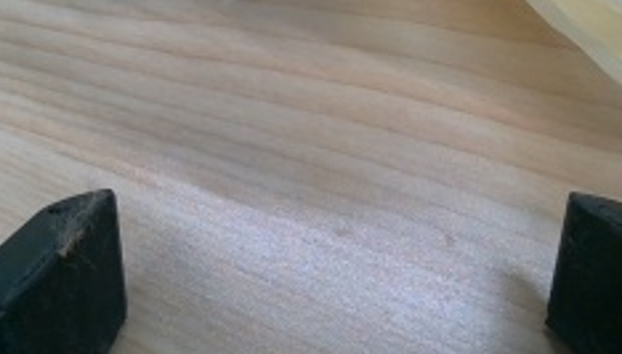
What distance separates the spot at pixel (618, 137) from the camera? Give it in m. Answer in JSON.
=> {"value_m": 0.125}
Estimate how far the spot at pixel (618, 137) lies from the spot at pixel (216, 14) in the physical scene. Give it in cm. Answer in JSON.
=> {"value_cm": 9.3}
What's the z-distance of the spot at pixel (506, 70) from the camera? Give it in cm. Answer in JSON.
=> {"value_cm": 13.3}
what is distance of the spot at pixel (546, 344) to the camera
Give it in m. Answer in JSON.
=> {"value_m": 0.102}
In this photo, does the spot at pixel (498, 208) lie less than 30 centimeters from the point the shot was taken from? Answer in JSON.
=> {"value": true}
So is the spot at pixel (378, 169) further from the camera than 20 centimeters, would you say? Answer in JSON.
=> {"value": false}
